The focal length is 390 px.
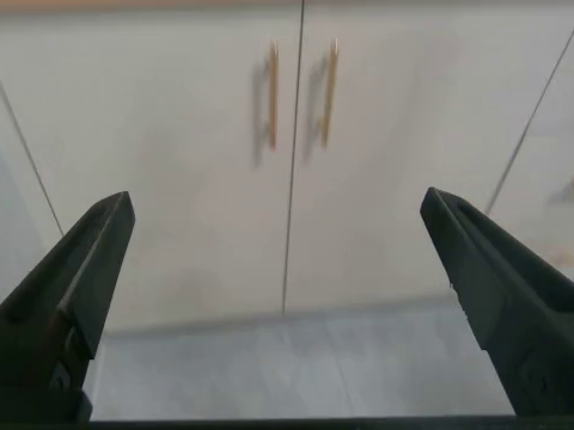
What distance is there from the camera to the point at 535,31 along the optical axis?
587 millimetres

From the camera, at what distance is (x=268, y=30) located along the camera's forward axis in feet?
1.616

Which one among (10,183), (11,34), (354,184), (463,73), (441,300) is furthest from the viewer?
(441,300)

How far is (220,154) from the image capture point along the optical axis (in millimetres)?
590

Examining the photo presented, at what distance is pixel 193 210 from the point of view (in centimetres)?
64.3

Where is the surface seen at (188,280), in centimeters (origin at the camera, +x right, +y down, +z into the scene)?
(-19.3, 12.6, 74.3)

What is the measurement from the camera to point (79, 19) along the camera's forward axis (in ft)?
1.420

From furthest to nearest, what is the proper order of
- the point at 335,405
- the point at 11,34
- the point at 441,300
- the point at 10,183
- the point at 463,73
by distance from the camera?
the point at 441,300, the point at 335,405, the point at 463,73, the point at 10,183, the point at 11,34

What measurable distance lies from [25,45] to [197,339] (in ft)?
2.288

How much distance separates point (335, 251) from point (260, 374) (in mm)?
331

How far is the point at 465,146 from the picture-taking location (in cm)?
69.8

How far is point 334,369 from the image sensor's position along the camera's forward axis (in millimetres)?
894

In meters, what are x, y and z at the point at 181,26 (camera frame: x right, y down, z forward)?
(-0.129, -0.228, 0.464)

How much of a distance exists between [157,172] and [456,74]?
1.534 feet

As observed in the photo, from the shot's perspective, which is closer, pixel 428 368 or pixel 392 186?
pixel 392 186

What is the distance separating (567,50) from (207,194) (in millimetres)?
583

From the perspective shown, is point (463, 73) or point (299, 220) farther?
point (299, 220)

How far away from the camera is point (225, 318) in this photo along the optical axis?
844 millimetres

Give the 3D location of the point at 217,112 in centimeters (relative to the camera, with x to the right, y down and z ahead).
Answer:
(-10.0, -14.4, 54.6)

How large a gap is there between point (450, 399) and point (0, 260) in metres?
0.884

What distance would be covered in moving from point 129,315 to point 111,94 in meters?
0.462

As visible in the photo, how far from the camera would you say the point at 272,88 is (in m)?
0.539

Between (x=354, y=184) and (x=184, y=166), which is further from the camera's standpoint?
(x=354, y=184)
